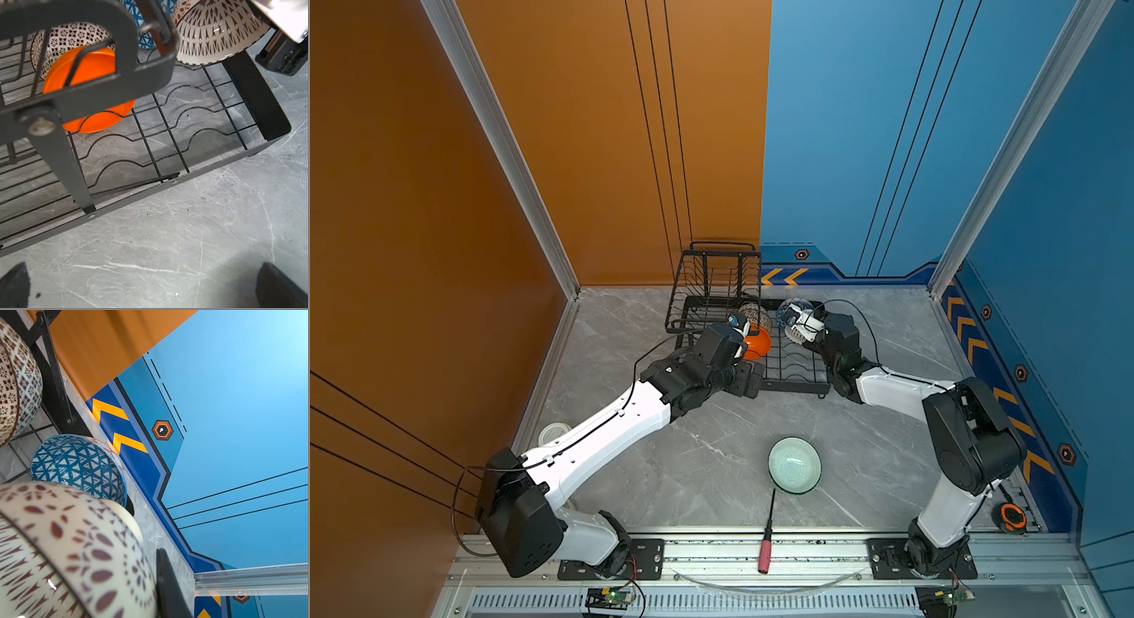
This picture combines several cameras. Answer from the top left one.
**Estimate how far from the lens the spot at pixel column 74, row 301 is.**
Approximately 271 mm.

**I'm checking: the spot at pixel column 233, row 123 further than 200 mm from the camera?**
Yes.

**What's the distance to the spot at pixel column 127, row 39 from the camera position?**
Approximately 63 mm.

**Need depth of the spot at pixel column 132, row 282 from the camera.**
Approximately 285 mm.

